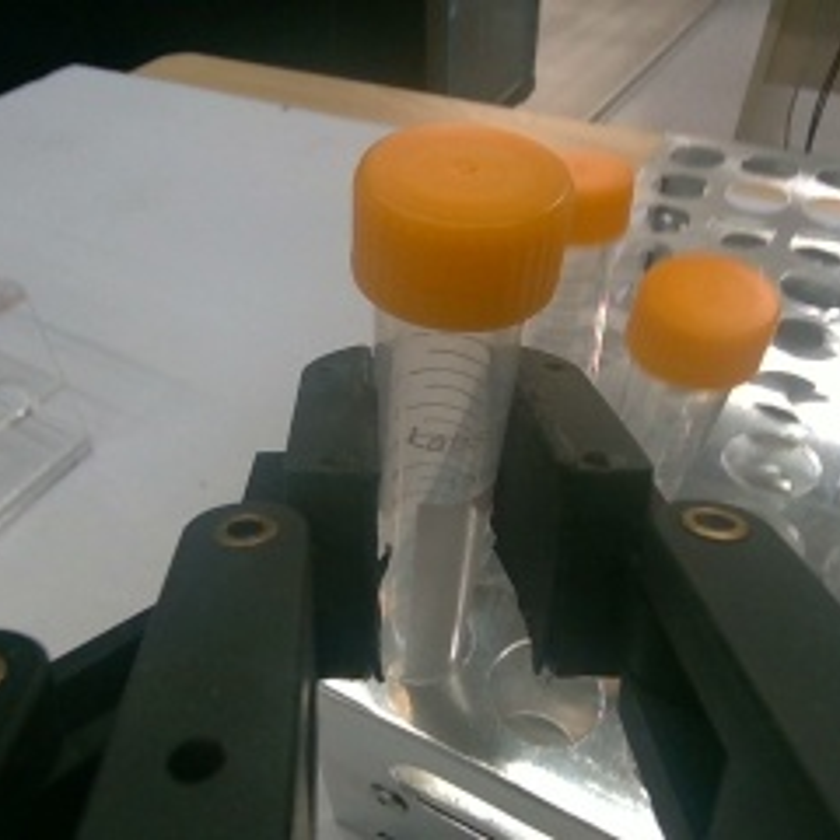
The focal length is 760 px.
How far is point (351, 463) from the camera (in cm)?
7.6
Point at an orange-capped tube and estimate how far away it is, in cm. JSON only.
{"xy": [460, 183], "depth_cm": 5.9}
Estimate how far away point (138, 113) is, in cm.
50.5
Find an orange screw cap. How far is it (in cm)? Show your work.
Position in the image: (705, 320)
Edges: (635, 299), (768, 343)
Size in the image = √((768 - 635)² + (343 - 299)²) = 140 px
Real size ≈ 2.0 cm
Depth = focal length · real size / size in the image = 760 · 2.0 / 140 = 10.9 cm
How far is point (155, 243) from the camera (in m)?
0.38
